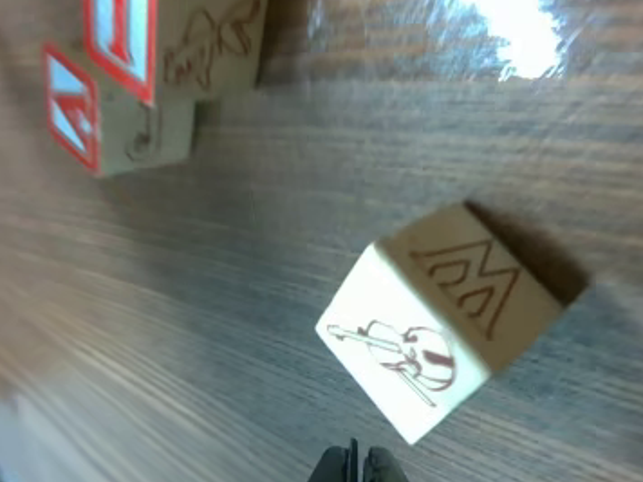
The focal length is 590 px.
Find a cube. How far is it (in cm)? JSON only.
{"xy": [439, 313], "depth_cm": 9.9}
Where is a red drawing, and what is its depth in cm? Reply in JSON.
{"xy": [414, 352], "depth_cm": 10.4}
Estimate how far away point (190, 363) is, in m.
0.231
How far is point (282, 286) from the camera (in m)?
0.172
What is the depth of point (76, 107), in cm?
15.5
